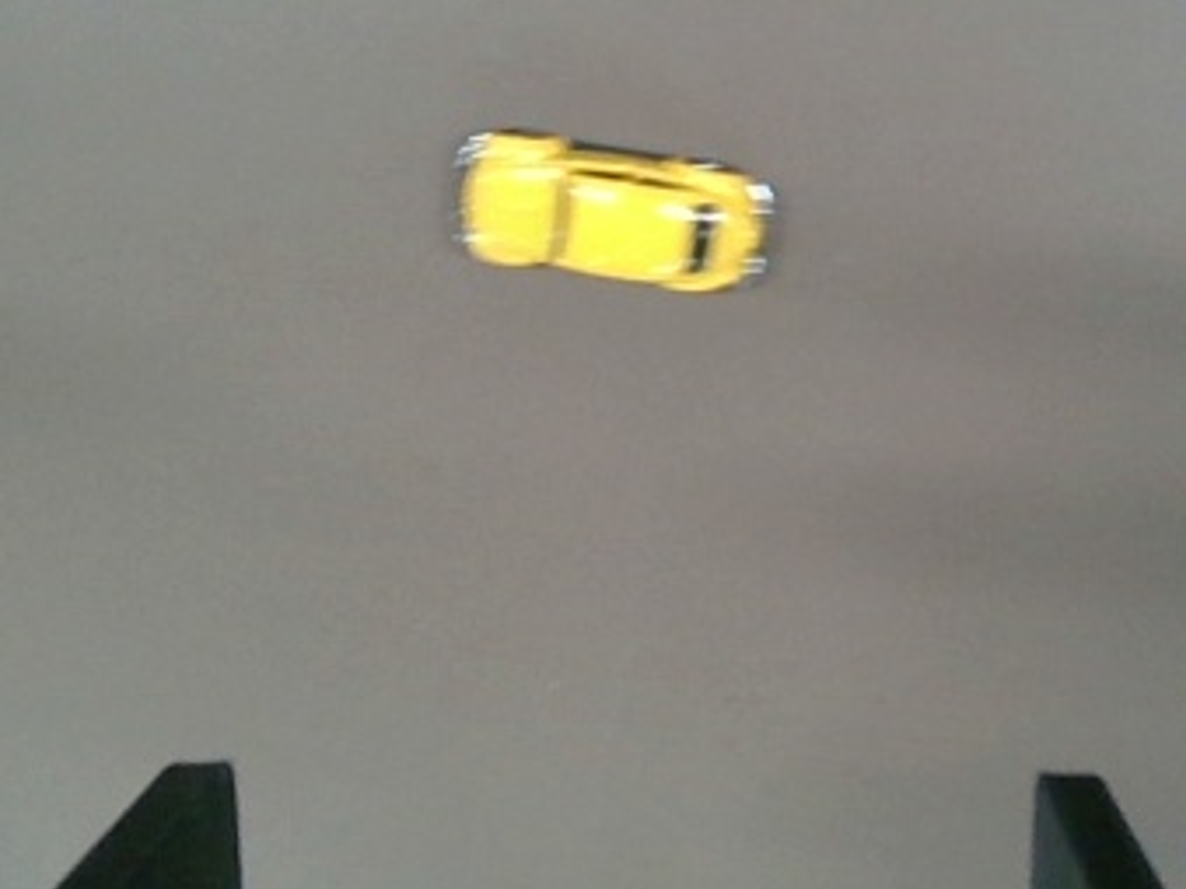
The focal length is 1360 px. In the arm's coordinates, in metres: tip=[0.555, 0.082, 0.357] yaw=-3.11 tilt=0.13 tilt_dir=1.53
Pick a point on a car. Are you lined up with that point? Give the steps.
Car: at (544, 201)
Going straight down, the gripper lands at: (704, 258)
Gap right in the picture ≈ -0.055 m
Gap up in the picture ≈ 0.021 m
Picture right, in the arm's axes = (cos(yaw), sin(yaw)) = (cos(-3.11), sin(-3.11)) = (-1.000, -0.032)
Picture up, in the arm's axes = (-sin(yaw), cos(yaw)) = (0.032, -1.000)
Move = gap right · picture right + gap up · picture up = -0.055 · (-1.000, -0.032) + 0.021 · (0.032, -1.000) = (0.056, -0.019) m
New position = tip + move = (0.555, 0.082) + (0.056, -0.019) = (0.611, 0.063) m
Length of the move = √(0.056² + (-0.019)²) = 0.059 m
Lined up (within 0.02 m)? 0.059 ≥ 0.02, so no
